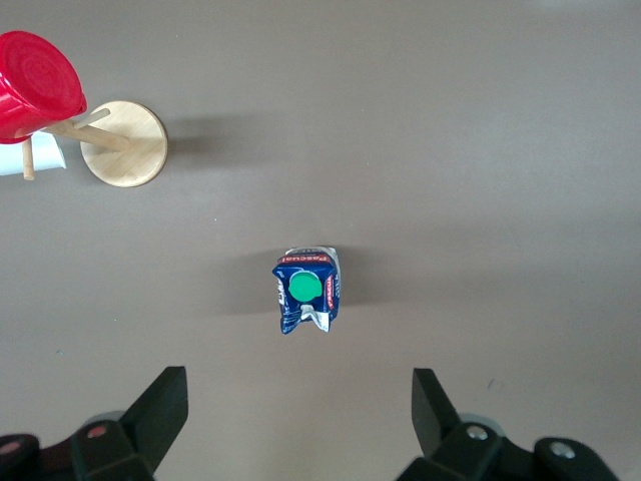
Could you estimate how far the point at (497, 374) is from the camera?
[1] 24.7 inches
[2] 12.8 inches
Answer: [1]
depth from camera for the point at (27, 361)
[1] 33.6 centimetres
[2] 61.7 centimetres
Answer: [2]
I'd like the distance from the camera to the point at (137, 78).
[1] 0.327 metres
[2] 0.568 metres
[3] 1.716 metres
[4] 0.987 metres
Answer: [2]
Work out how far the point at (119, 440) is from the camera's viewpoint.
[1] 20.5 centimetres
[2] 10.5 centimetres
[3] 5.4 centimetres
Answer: [2]
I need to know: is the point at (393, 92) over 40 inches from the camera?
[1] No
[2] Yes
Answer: [1]
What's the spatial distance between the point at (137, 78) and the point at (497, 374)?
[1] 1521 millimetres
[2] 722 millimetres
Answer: [2]
